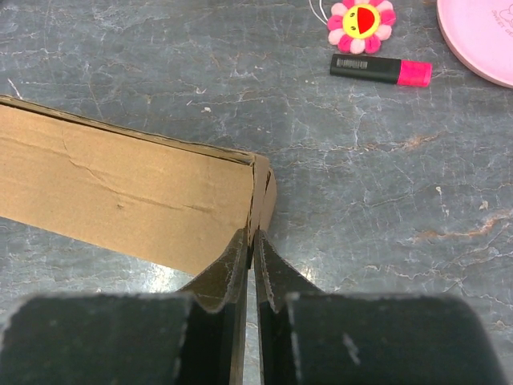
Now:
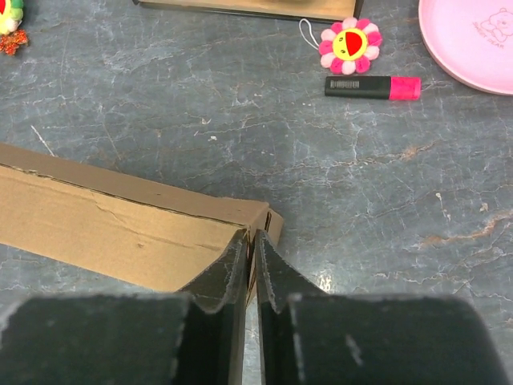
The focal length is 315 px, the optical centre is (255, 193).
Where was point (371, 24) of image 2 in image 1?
[386, 1]
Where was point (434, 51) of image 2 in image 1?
[450, 37]
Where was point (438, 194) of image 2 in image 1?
[438, 188]
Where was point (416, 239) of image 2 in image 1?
[411, 233]
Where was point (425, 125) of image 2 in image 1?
[431, 115]
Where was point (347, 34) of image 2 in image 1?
[359, 9]
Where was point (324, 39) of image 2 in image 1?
[334, 14]
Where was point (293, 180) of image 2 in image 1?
[289, 161]
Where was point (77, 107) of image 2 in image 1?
[61, 64]
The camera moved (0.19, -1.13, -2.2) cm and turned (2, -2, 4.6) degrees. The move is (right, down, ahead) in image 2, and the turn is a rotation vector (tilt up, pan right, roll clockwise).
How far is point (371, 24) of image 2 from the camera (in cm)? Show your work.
Match in image 1: (386, 1)
Lens distortion: small
With the camera's turn undone = (386, 1) rotated by (-2, 2, -4.6) degrees = (381, 3)
Disparity in y = 3 - 24 = -21 px
Pixels from centre = 3 - 193 = -190 px
Depth = (focal length * move down - pixels from centre * move ahead) / disparity = (315 * (-1.13) - (-190) * (-2.2)) / (-21) = (-355.95 - 418) / (-21) = -773.95 / (-21) = 36.9 cm
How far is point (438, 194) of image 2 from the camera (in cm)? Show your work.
Match in image 1: (438, 188)
Lens distortion: small
With the camera's turn undone = (438, 188) rotated by (-2, 2, -4.6) degrees = (452, 184)
Disparity in x = 452 - 438 = 14 px
Pixels from centre = 452 - 255 = 197 px
Depth = (focal length * move right - pixels from centre * move ahead) / disparity = (315 * 0.19 - 197 * (-2.2)) / 14 = (59.85 - (-433.4)) / 14 = 493.25 / 14 = 35.2 cm
